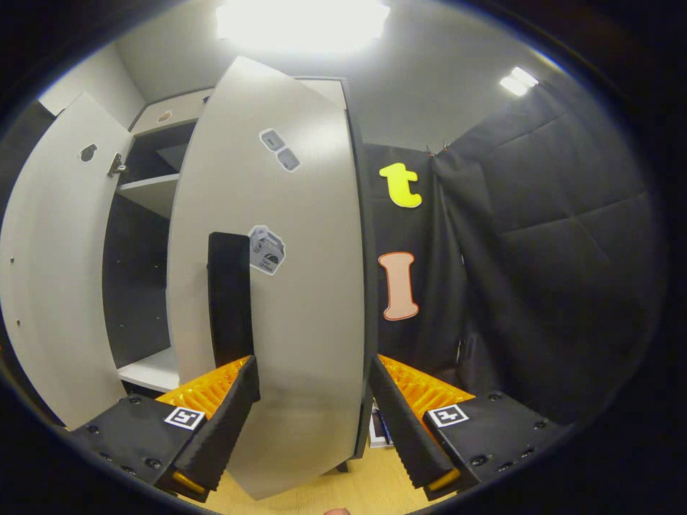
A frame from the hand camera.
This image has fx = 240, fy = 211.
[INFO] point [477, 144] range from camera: 765 millimetres.
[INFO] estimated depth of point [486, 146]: 717 millimetres.
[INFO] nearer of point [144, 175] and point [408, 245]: Point [144, 175].
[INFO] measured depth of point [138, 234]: 369 millimetres.
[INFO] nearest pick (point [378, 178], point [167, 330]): Point [167, 330].
